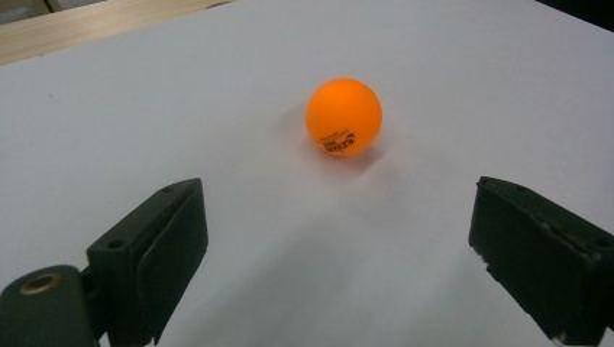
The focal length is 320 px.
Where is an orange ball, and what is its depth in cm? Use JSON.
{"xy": [343, 117], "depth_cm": 14.8}
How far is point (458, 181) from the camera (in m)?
0.171
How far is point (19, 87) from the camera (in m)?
0.189
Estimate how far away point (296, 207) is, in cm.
15.5
